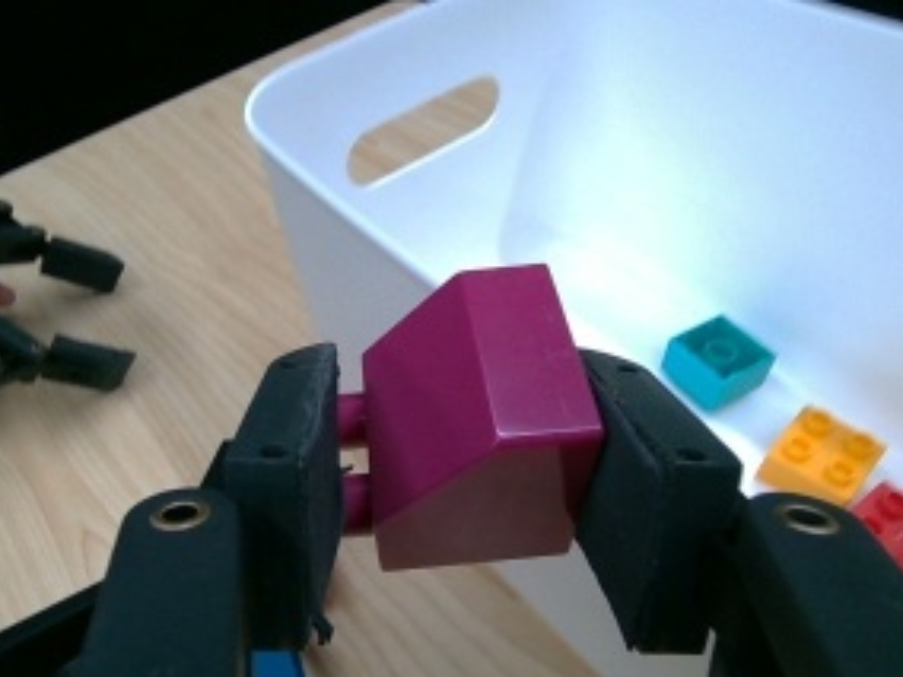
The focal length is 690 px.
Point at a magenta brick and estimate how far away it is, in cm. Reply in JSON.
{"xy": [484, 417], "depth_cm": 8.5}
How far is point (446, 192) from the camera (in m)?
0.32
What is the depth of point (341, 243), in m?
0.20
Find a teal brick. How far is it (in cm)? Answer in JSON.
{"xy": [716, 360], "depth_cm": 29.2}
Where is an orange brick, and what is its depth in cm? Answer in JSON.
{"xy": [825, 449], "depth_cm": 26.1}
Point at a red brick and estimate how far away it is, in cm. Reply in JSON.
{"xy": [898, 526], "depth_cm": 23.9}
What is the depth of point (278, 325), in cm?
37.1
